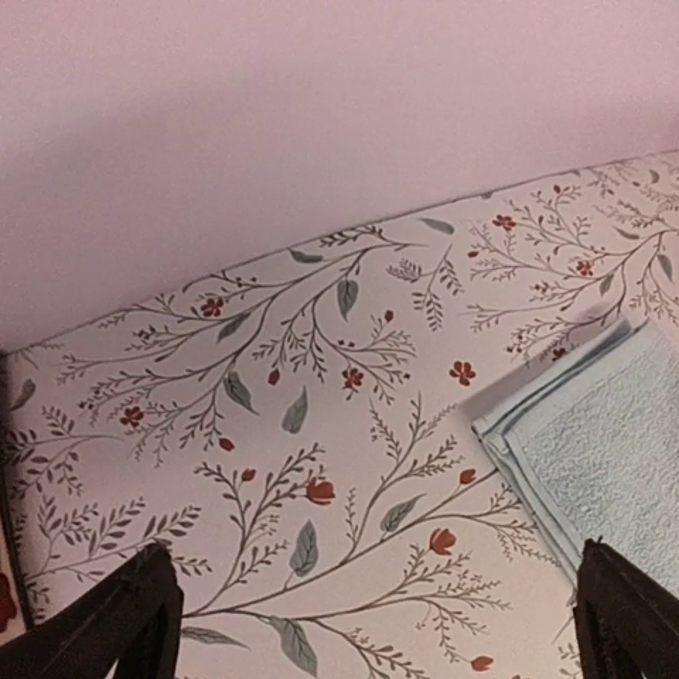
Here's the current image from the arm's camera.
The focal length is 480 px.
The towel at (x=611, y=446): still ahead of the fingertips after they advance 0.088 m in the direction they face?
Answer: Yes
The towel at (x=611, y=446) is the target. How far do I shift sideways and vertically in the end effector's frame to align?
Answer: Move 14.8 cm right and 9.6 cm down.
